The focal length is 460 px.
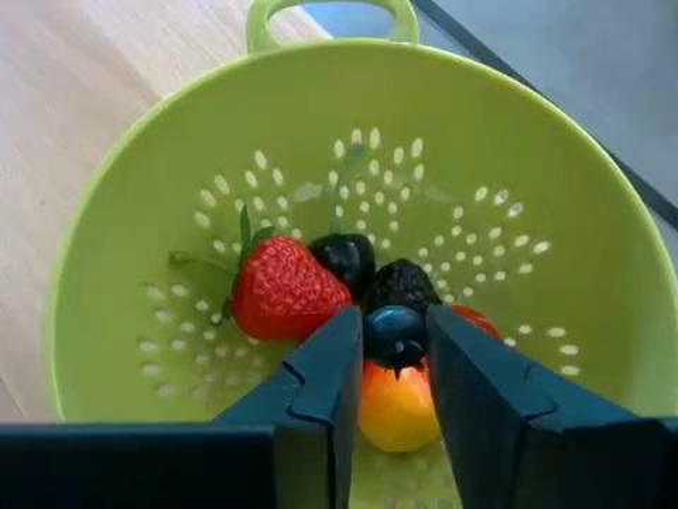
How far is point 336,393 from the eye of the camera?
6.6 centimetres

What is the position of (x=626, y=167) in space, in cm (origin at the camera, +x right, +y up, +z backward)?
(89.4, 27.0, -138.8)

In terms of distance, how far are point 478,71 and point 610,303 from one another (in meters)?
0.08

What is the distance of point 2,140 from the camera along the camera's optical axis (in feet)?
0.65

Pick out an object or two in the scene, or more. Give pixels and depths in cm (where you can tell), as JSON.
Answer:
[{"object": "strawberry", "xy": [286, 289], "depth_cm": 13.5}, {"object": "dark berry", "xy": [394, 335]}, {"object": "orange fruit", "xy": [396, 407], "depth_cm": 12.7}]

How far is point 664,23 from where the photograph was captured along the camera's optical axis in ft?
5.46

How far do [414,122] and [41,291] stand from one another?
15.0 cm

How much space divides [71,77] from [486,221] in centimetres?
19.5

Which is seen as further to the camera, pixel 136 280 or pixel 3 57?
pixel 3 57

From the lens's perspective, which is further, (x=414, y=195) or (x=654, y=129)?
(x=654, y=129)

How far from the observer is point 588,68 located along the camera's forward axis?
1543mm

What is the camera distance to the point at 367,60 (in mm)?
142

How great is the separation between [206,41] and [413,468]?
0.690 ft

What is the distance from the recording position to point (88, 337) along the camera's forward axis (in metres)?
0.11

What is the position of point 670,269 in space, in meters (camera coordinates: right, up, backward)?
(0.089, -0.004, -0.119)

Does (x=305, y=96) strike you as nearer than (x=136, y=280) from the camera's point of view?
No

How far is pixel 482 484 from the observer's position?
0.08 meters

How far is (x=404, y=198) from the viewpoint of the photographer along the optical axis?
0.572 feet
